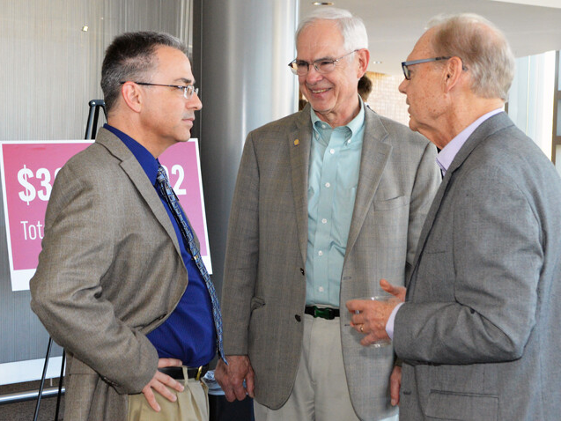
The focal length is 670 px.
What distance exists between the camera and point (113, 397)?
1707 millimetres

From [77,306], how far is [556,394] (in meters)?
1.08

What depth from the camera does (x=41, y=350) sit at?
4.81 m

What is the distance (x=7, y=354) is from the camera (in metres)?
4.70

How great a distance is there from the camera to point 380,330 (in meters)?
1.58

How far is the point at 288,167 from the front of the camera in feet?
7.42

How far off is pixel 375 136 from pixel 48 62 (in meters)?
3.31

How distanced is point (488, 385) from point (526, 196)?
409mm

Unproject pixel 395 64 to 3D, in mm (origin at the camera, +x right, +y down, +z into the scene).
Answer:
(2015, -2545, 11651)

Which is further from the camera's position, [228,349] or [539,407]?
[228,349]

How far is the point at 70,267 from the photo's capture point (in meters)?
1.55

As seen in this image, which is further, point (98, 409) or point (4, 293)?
point (4, 293)

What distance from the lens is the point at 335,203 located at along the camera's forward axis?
2.18 m

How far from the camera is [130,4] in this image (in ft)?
16.7

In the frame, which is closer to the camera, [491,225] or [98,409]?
[491,225]

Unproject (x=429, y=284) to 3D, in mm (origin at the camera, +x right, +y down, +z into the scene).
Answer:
(339, 167, 1518)

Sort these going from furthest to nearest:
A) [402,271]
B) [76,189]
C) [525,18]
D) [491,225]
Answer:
[525,18], [402,271], [76,189], [491,225]

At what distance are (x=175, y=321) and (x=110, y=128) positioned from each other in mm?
561

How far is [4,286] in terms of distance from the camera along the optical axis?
184 inches

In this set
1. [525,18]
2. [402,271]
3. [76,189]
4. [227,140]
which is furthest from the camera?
[525,18]

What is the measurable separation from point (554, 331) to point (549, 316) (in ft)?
0.12

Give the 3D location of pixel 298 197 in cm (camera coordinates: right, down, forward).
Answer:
(6, -4, 217)

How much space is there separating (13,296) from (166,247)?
3370mm
